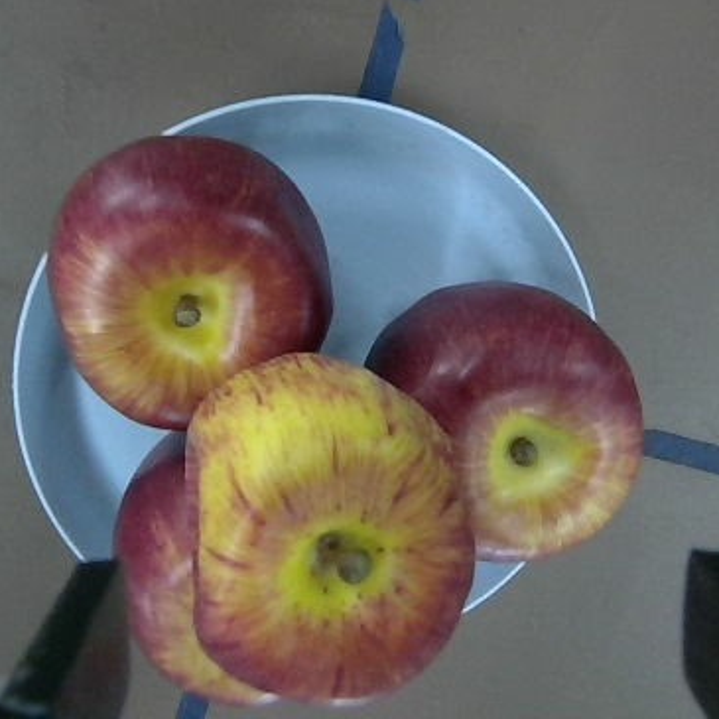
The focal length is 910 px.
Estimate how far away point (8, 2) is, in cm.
27.9
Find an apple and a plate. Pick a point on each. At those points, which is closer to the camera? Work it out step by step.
Apple: at (532, 392), depth: about 23.5 cm
Plate: at (418, 207), depth: about 28.9 cm
Comparison: 23.5 < 28.9
Answer: apple
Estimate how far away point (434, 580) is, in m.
0.181
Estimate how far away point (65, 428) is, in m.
0.289
